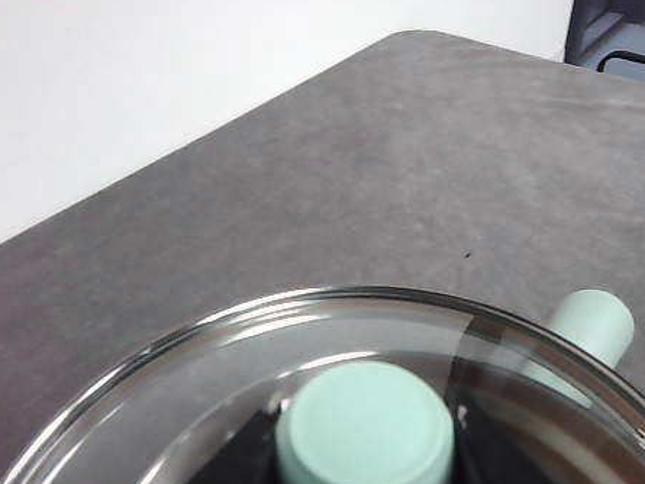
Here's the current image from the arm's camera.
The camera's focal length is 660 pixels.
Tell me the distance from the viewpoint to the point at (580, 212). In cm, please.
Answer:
52.0 centimetres.
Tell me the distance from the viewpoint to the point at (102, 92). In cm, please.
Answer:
53.3 centimetres.
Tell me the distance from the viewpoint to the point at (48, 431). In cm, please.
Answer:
15.7 centimetres.
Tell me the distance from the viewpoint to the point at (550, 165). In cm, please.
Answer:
57.5 centimetres.
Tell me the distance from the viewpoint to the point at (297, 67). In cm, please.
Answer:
70.7 centimetres.
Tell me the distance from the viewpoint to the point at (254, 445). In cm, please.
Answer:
10.0 centimetres.
